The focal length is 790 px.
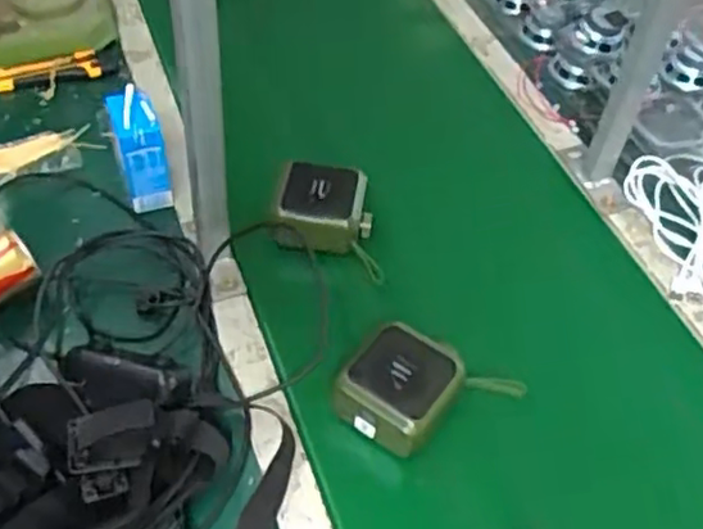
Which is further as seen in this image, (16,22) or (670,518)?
(16,22)

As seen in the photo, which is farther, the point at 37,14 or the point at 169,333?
the point at 37,14

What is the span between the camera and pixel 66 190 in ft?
2.777

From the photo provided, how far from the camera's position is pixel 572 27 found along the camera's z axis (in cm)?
100.9

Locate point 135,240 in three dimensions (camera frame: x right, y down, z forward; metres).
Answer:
(-0.212, -0.023, 0.772)

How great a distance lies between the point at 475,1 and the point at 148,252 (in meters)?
0.640

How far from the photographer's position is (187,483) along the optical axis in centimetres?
60.2

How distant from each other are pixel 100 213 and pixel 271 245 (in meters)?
0.191

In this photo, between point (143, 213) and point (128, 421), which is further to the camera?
point (143, 213)

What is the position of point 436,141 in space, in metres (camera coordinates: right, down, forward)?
(0.126, -0.181, 1.163)

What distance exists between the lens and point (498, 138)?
1.125 m

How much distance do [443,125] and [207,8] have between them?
0.662m

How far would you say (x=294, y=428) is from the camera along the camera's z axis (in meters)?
0.666

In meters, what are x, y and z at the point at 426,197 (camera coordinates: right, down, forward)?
(0.110, -0.098, 1.152)

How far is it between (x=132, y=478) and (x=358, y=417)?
0.191 metres

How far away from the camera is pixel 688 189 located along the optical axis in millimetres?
874

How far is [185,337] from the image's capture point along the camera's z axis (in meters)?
0.732

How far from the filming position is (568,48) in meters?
1.004

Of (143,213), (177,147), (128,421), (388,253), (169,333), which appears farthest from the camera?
(388,253)

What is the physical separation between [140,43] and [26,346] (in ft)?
1.526

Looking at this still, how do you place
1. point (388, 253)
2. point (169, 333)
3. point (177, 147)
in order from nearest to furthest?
point (169, 333) < point (177, 147) < point (388, 253)

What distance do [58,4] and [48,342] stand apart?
19.44 inches

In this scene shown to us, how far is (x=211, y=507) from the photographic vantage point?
24.87 inches
